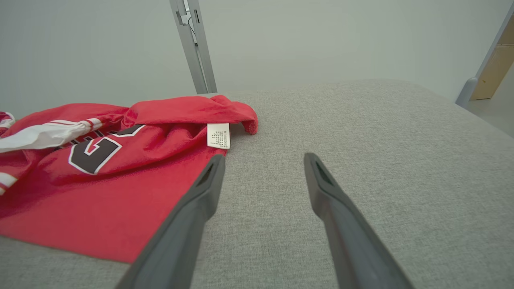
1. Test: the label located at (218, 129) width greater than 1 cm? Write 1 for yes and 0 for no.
1
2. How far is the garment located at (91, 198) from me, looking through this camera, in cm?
19 cm.
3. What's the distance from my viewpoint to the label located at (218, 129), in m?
0.24 m.
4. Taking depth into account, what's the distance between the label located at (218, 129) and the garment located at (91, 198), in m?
0.14 m.
